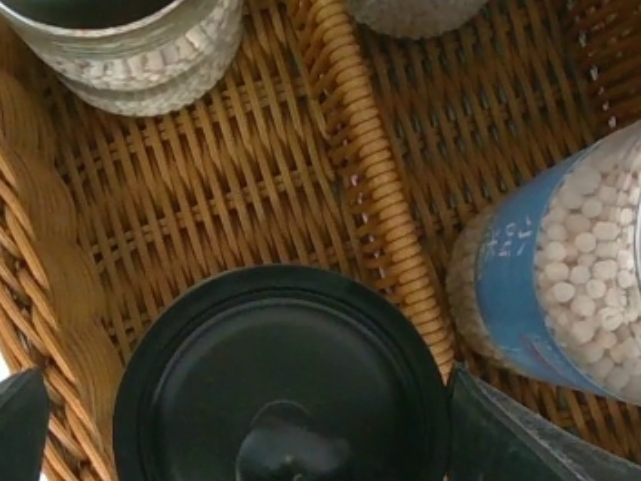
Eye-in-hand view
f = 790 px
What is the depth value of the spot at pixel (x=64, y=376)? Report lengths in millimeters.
194 mm
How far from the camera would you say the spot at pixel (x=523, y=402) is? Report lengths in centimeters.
25.6 cm
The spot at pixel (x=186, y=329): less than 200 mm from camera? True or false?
true
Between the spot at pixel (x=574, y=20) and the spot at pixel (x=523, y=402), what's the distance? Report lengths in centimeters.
12.3 cm
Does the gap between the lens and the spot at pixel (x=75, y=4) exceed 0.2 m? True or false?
false
